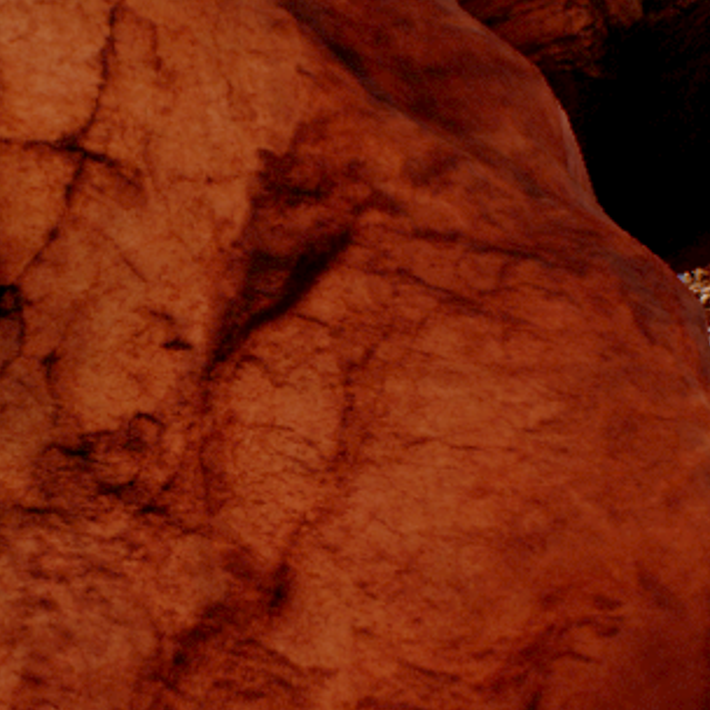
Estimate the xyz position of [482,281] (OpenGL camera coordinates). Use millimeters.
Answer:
(1213, 689, -8147)

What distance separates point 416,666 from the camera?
623cm

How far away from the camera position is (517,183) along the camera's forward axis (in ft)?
30.5

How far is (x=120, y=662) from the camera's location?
532cm

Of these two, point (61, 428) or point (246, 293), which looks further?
point (246, 293)

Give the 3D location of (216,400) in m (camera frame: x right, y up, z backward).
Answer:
(-1.22, -0.41, -6.42)

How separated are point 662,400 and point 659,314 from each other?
106 centimetres

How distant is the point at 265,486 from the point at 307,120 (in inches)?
150

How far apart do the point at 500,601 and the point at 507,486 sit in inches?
40.6

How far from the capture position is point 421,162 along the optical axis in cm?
828

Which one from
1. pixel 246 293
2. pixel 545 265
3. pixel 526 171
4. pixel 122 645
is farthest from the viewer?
pixel 526 171

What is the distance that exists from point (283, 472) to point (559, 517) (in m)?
2.72

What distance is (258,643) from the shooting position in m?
5.75

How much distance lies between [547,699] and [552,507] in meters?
1.71

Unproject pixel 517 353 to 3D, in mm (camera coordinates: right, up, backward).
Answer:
(1515, -44, -7832)

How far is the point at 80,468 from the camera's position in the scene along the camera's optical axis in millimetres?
5812

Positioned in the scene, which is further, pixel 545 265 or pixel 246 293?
pixel 545 265

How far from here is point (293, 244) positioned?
750 cm

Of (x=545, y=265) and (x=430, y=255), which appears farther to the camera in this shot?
(x=545, y=265)

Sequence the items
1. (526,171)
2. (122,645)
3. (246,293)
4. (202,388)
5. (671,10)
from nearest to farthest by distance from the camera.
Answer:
(122,645) → (202,388) → (246,293) → (526,171) → (671,10)

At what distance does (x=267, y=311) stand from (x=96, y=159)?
233 centimetres

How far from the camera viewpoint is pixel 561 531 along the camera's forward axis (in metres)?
7.31

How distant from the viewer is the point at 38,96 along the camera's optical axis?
731 cm
